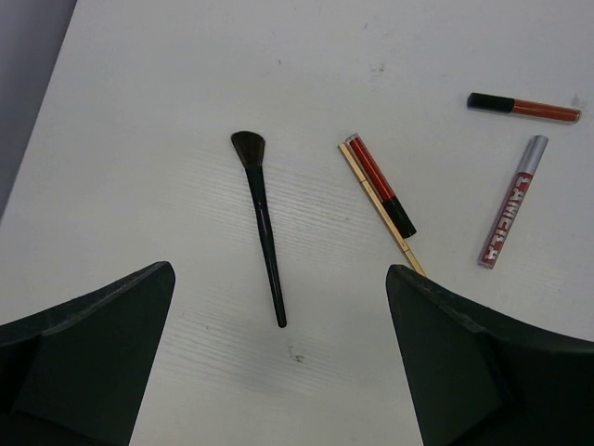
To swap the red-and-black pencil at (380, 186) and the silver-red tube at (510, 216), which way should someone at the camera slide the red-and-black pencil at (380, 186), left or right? Right
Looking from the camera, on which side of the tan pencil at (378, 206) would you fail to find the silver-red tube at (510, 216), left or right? Left
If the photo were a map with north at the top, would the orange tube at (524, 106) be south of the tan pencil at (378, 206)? No
